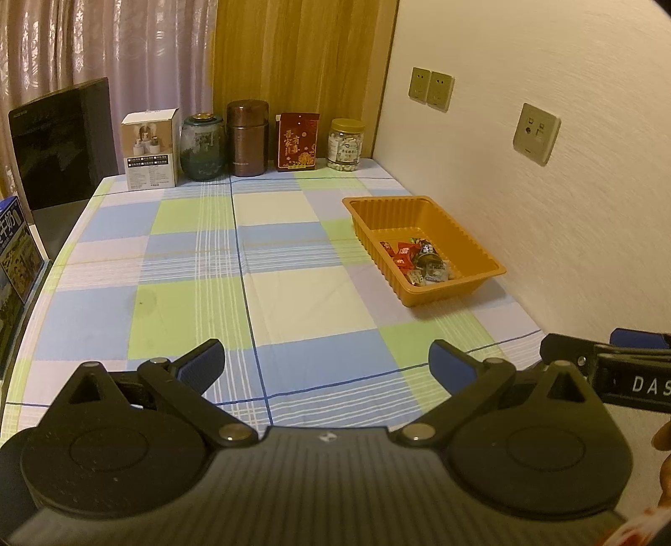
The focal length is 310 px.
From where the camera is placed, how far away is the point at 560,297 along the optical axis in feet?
1.36

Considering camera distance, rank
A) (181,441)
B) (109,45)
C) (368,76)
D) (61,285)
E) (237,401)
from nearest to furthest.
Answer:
(181,441) < (237,401) < (61,285) < (368,76) < (109,45)

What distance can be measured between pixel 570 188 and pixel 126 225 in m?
0.84

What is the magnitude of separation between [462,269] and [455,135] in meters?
0.30

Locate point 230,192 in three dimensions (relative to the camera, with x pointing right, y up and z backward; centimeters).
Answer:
(-23.1, 17.3, -71.5)

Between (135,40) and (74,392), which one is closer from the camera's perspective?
(74,392)

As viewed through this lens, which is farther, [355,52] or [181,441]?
[355,52]

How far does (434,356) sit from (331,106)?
0.87 meters

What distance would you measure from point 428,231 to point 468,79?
13.93 inches

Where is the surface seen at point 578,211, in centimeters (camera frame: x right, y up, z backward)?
(39.4, 8.4, -36.8)

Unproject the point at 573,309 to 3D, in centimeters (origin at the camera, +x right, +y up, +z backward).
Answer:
(40.5, -7.2, -39.0)

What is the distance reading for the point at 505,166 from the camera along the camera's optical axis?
50.3cm

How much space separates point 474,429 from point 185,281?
0.48 m

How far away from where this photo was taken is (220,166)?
75.6 centimetres

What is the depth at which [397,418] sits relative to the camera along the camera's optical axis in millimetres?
329

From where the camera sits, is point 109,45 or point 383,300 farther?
point 109,45

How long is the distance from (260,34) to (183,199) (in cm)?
47.7

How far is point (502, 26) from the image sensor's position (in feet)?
1.31

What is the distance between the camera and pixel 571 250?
390 mm

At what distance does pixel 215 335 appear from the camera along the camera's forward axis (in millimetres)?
395

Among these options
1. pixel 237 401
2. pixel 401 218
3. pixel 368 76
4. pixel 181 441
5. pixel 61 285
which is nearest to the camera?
pixel 181 441

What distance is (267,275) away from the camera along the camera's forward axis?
1.652 ft

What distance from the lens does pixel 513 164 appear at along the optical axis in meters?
0.48
